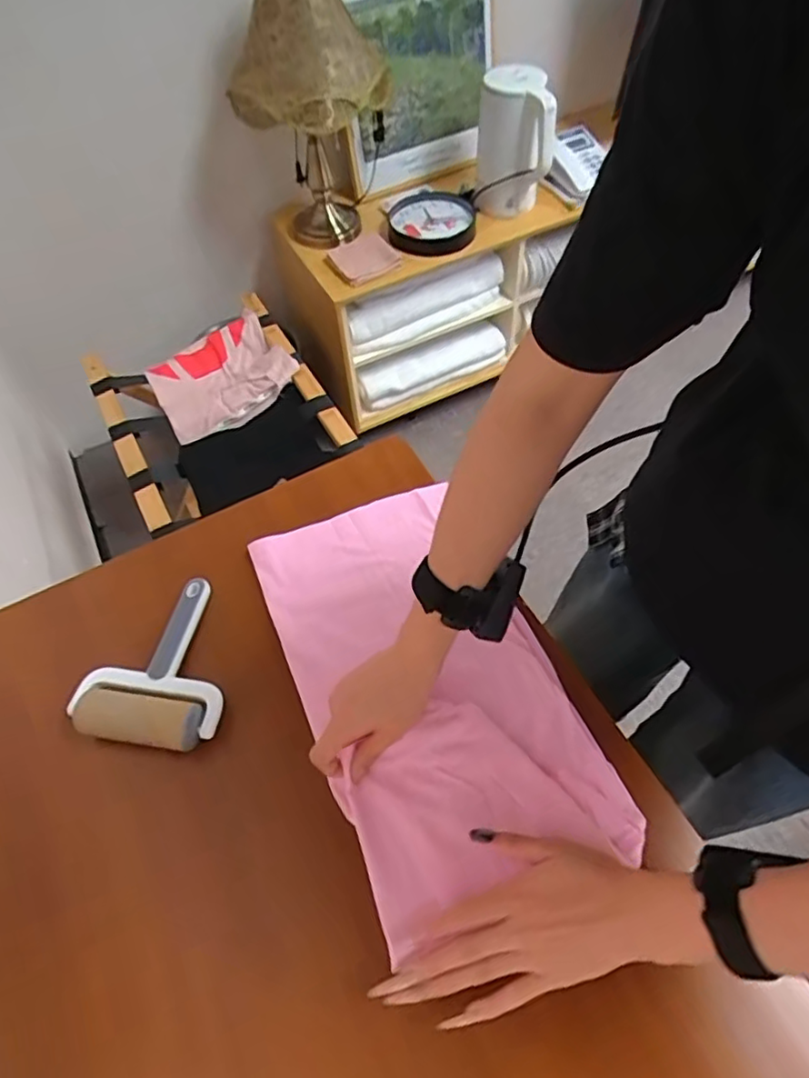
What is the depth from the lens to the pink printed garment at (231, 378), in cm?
127.9
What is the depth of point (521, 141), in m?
1.298
